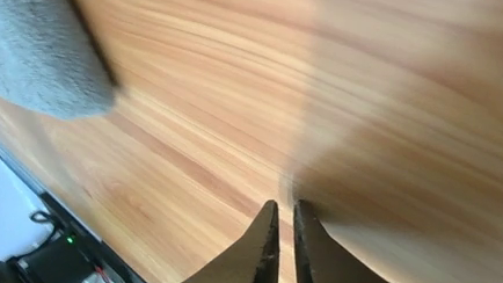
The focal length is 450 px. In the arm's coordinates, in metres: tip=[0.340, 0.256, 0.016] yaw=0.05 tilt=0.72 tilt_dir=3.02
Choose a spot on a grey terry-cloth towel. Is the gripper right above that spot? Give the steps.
Grey terry-cloth towel: at (4, 24)
Spot straight below the gripper: (293, 206)
Error right in the picture ≈ -0.131 m
Error up in the picture ≈ 0.033 m
Picture right, in the arm's axes = (cos(yaw), sin(yaw)) = (cos(0.05), sin(0.05)) = (0.999, 0.050)
Picture up, in the arm's axes = (-sin(yaw), cos(yaw)) = (-0.050, 0.999)
Move = error right × picture right + error up × picture up = -0.131 × (0.999, 0.050) + 0.033 × (-0.050, 0.999) = (-0.133, 0.026) m
New position = tip + move = (0.340, 0.256) + (-0.133, 0.026) = (0.207, 0.282) m
Distance to move = √((-0.133)² + 0.026²) = 0.136 m
Lined up (within 0.02 m)? 0.136 ≥ 0.02, so no
